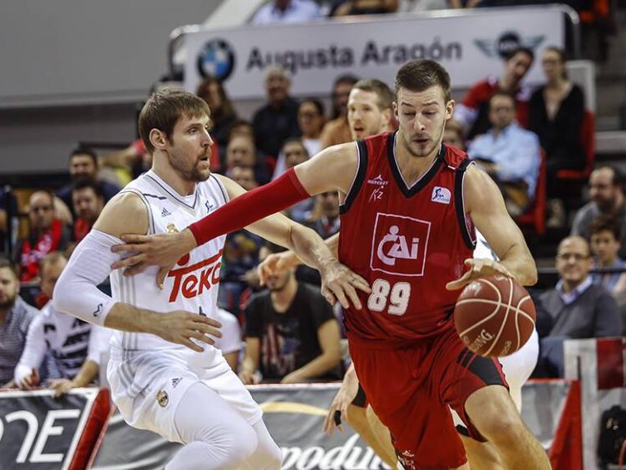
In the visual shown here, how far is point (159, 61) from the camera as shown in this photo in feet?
101

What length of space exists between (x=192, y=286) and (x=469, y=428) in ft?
5.01

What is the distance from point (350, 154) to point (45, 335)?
6.73 meters

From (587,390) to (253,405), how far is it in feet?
13.2

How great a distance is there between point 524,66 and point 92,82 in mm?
11054

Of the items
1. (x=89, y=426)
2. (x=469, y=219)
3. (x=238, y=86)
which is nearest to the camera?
(x=469, y=219)

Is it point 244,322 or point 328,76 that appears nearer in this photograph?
point 244,322

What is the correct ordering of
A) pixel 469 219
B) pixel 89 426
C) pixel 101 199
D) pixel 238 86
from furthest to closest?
pixel 238 86
pixel 101 199
pixel 89 426
pixel 469 219

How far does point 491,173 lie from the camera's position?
1973 centimetres

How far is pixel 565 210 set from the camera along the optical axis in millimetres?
21982

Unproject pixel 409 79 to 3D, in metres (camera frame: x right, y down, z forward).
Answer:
(0.44, -0.71, 10.08)

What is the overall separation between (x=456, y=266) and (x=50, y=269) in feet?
23.3

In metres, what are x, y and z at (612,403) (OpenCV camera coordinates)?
(1.93, 1.09, 14.26)

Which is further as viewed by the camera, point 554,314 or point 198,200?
point 554,314

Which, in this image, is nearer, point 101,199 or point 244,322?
point 244,322

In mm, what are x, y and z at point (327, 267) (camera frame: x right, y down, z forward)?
(69, 150, 10227)

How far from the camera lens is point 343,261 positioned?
1059cm

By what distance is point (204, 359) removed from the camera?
10.5 meters

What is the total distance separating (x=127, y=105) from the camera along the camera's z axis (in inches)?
1201

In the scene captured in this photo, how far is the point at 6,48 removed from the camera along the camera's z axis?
31488mm

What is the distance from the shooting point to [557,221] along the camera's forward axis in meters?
21.1

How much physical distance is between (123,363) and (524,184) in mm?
10133

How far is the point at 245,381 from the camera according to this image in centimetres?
1602
